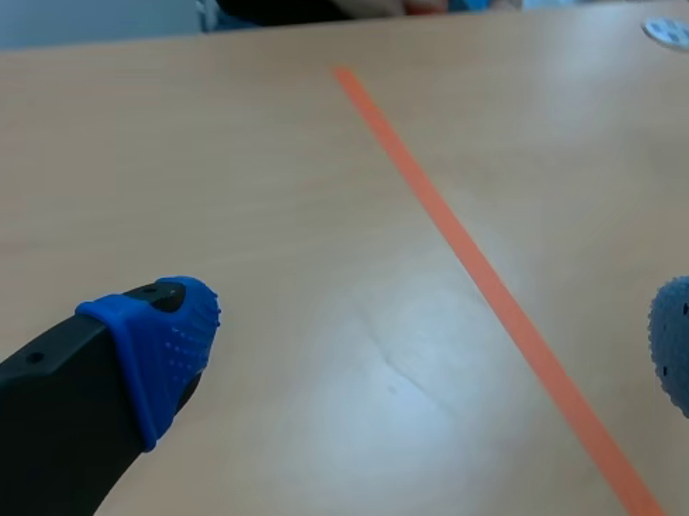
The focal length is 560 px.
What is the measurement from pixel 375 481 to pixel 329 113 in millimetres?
334

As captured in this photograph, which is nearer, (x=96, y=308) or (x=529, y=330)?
(x=96, y=308)

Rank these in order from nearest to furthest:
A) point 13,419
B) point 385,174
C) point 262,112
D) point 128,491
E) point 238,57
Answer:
point 13,419 → point 128,491 → point 385,174 → point 262,112 → point 238,57

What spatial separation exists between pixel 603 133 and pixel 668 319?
18.91 inches

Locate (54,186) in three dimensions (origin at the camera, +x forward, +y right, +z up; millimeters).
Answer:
(430, -215, 53)

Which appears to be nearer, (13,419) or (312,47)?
(13,419)

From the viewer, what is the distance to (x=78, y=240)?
39.6 cm

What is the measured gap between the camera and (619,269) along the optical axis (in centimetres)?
40.4

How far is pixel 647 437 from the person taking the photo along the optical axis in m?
0.316

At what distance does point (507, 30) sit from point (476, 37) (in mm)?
47

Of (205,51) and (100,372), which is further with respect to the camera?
(205,51)

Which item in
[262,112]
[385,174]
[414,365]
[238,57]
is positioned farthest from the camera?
[238,57]

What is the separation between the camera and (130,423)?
0.093 m

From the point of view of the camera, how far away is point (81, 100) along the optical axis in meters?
0.501

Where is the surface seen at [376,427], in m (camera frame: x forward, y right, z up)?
(0.315, 0.019, -0.098)

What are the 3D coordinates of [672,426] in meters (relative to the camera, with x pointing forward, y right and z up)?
(0.321, 0.202, -0.104)

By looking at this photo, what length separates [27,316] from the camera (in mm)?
355

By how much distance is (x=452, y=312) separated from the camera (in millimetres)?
372

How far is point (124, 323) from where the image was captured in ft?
0.289

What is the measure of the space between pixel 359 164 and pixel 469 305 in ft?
0.529

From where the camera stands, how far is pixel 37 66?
52.9 centimetres

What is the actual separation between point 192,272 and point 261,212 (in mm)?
72

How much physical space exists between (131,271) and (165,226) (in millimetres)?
45
